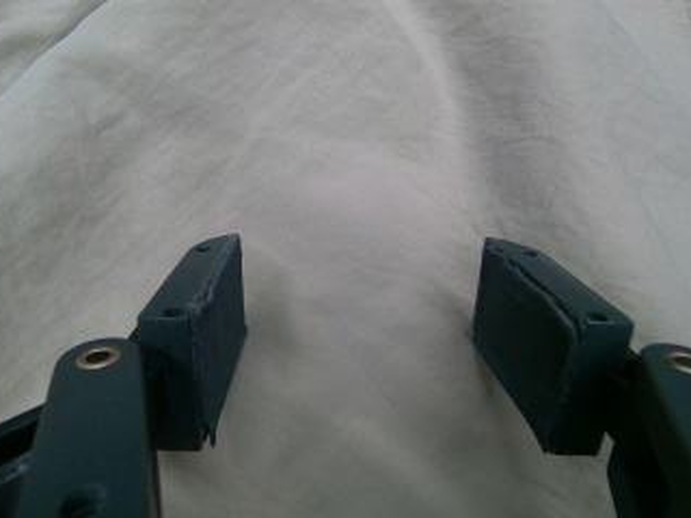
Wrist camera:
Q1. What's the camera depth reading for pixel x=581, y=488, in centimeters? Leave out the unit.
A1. 10.5

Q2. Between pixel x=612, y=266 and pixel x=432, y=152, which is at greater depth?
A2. pixel x=432, y=152

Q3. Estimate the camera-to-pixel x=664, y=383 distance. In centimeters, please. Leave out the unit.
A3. 6.6

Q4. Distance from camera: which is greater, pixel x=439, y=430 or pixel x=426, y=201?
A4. pixel x=426, y=201

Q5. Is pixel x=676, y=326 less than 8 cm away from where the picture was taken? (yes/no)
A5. no

